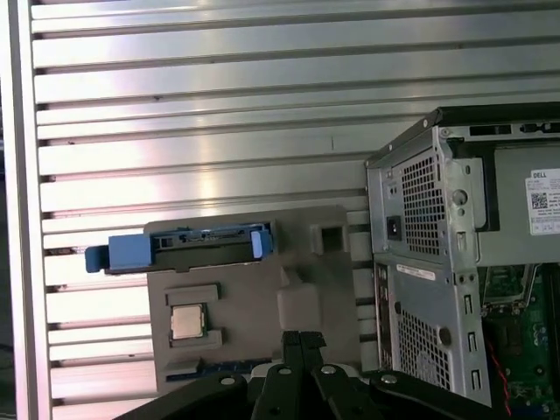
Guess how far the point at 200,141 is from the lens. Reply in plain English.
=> The point at 200,141 sits 38.1 centimeters from the camera.
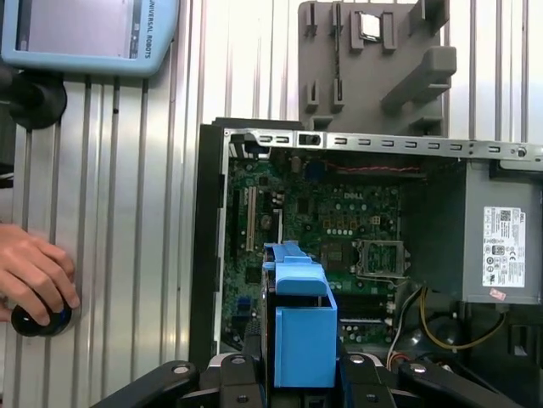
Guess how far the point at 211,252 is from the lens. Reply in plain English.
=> The point at 211,252 sits 30.1 centimeters from the camera.
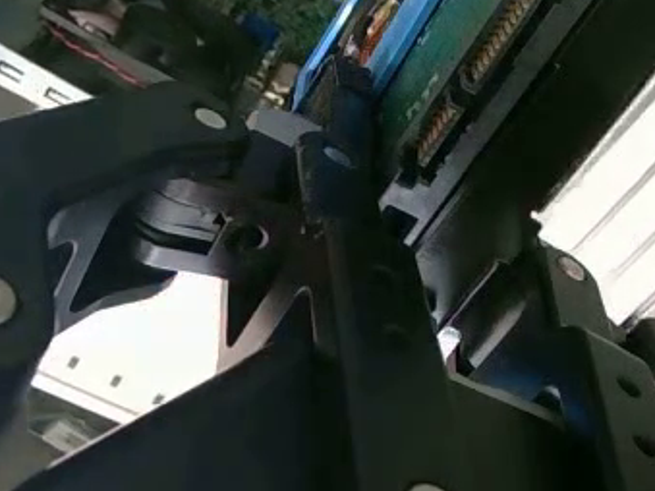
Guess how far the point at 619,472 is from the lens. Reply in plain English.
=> The point at 619,472 sits 7.9 centimeters from the camera.
